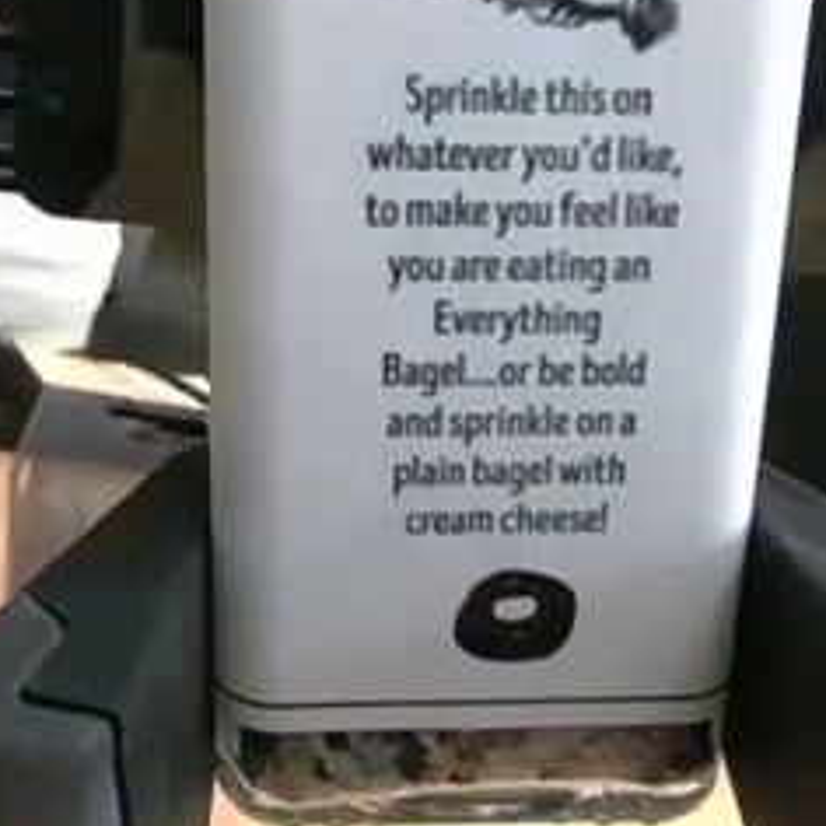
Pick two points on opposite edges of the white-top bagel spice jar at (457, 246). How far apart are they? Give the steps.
Real span ~ 3.9 cm
Opposite edges: (215, 246), (782, 246)
Apparent span = 782 - 215 = 567 px
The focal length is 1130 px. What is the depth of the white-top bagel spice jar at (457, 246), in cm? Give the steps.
Distance from the camera = focal length * real span / apparent span = 1130 * 3.9 / 567 = 7.8 cm
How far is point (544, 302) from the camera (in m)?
0.078
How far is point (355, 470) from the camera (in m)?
0.080
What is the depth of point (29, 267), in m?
2.108
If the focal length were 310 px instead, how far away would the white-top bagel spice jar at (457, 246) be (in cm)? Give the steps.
Distance from the camera = focal length * real span / apparent span = 310 * 3.9 / 567 = 2.1 cm
